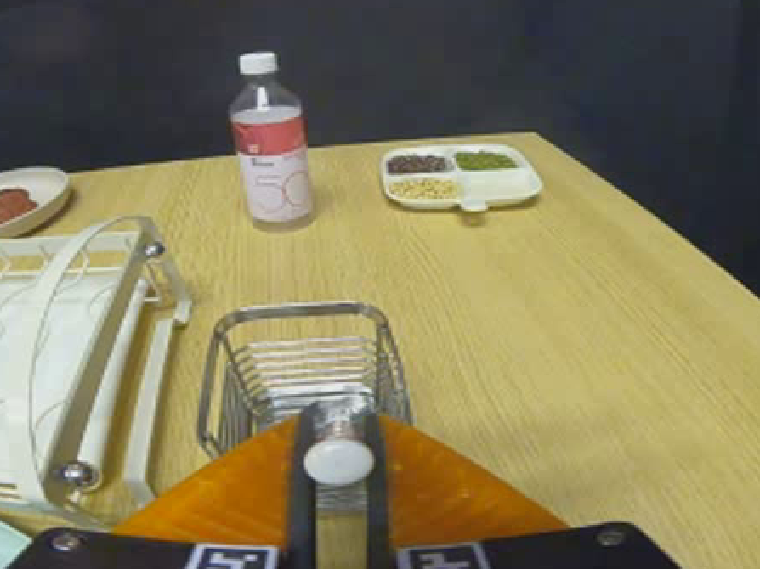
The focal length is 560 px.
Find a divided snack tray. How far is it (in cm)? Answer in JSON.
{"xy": [485, 189], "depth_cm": 52.7}
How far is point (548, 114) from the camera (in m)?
0.713
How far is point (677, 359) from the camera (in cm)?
32.0
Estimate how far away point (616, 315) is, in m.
0.372
